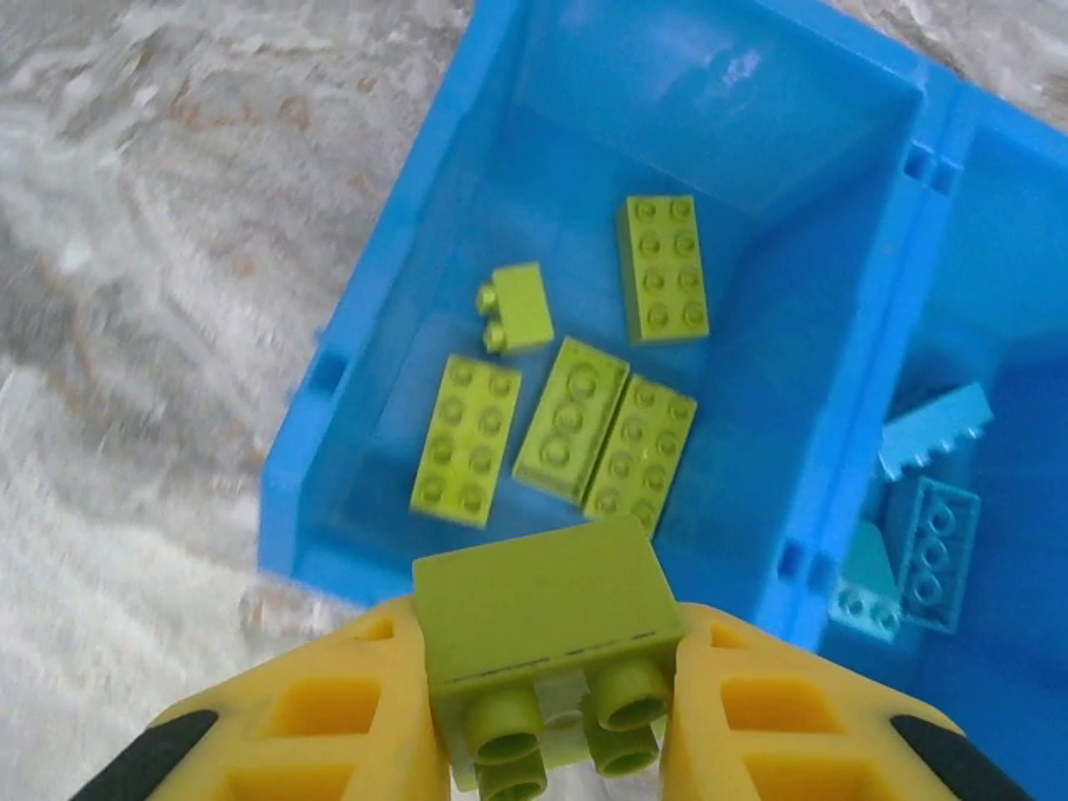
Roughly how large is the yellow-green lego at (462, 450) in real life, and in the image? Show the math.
Physical size ≈ 6.4 cm
Opposite edges: (446, 517), (485, 364)
Apparent size = √((485 − 446)² + (517 − 364)²) = 158 px
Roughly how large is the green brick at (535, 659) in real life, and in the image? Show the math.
Physical size ≈ 2.9 cm
Opposite edges: (428, 679), (681, 634)
Apparent size = √((681 − 428)² + (679 − 634)²) = 257 px
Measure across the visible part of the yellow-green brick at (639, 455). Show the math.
Physical size ≈ 3.1 cm
Opposite edges: (606, 444), (676, 468)
Apparent size = √((676 − 606)² + (468 − 444)²) = 74 px
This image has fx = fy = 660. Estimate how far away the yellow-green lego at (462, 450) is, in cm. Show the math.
Distance = focal length × physical size ÷ apparent size = 660 × 6.4 ÷ 158 = 26.7 cm
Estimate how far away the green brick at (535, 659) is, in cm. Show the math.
Distance = focal length × physical size ÷ apparent size = 660 × 2.9 ÷ 257 = 7.4 cm
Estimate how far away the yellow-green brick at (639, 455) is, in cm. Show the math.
Distance = focal length × physical size ÷ apparent size = 660 × 3.1 ÷ 74 = 27.6 cm
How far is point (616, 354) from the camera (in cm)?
29.7
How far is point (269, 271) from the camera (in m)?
0.279
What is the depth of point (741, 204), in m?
0.309
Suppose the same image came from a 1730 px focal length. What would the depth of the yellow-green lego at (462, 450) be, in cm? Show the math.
Distance = focal length × physical size ÷ apparent size = 1730 × 6.4 ÷ 158 = 70.1 cm
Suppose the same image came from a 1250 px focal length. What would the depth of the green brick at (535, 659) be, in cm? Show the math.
Distance = focal length × physical size ÷ apparent size = 1250 × 2.9 ÷ 257 = 14.1 cm
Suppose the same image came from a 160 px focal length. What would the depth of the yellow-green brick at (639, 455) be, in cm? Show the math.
Distance = focal length × physical size ÷ apparent size = 160 × 3.1 ÷ 74 = 6.7 cm
